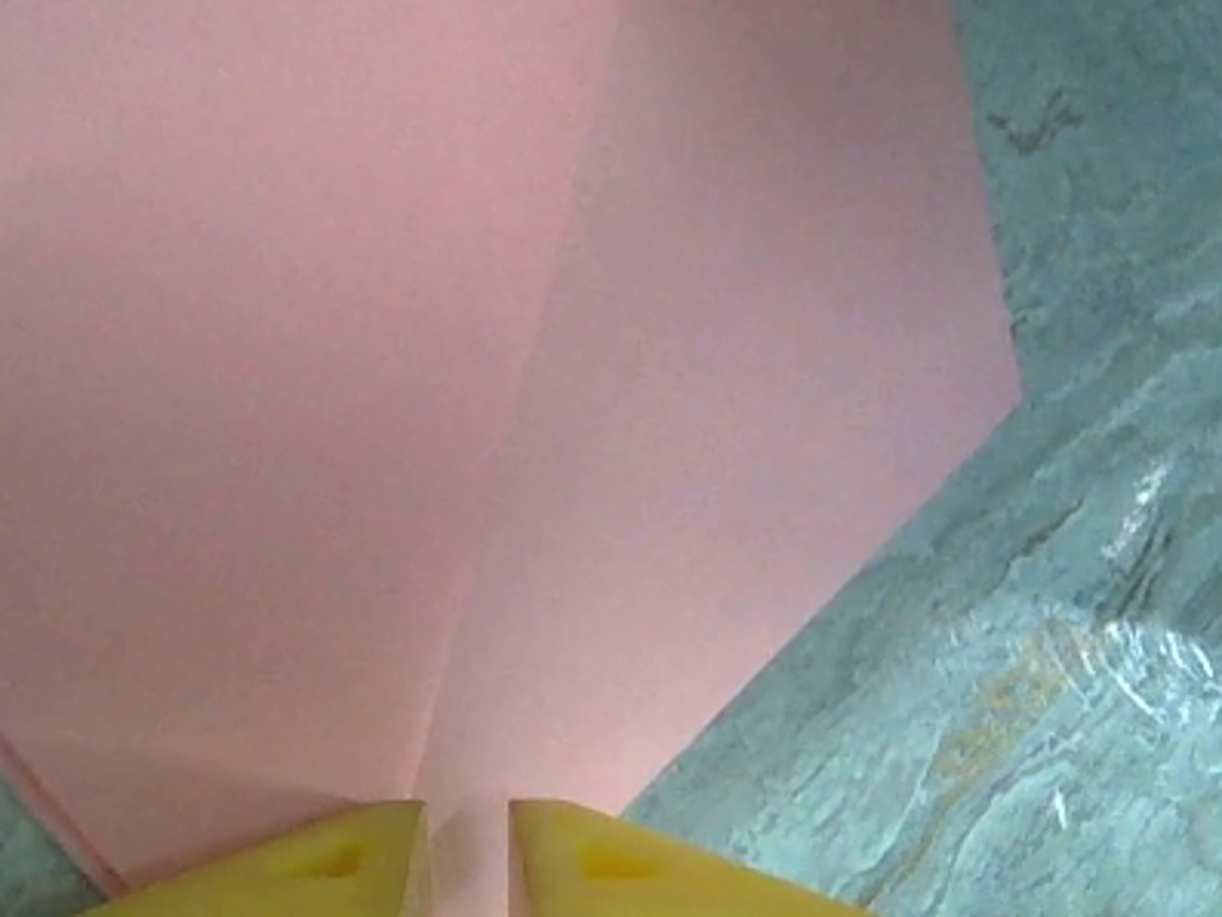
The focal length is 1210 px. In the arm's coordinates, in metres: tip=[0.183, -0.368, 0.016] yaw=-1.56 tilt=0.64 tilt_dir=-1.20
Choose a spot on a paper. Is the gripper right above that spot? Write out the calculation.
Paper: at (293, 195)
Spot straight below the gripper: (439, 850)
Error right in the picture ~ -0.011 m
Error up in the picture ~ 0.051 m
Picture right, in the arm's axes = (cos(yaw), sin(yaw)) = (cos(-1.56), sin(-1.56)) = (0.011, -1.000)
Picture up, in the arm's axes = (-sin(yaw), cos(yaw)) = (1.000, 0.011)
Move = error right * picture right + error up * picture up = -0.011 * (0.011, -1.000) + 0.051 * (1.000, 0.011) = (0.051, 0.012) m
Goal = tip + move = (0.183, -0.368) + (0.051, 0.012) = (0.234, -0.356) m
Distance to move = sqrt(0.051**2 + 0.012**2) = 0.052 m
Lined up (within 0.02 m)? 0.052 >= 0.02, so no
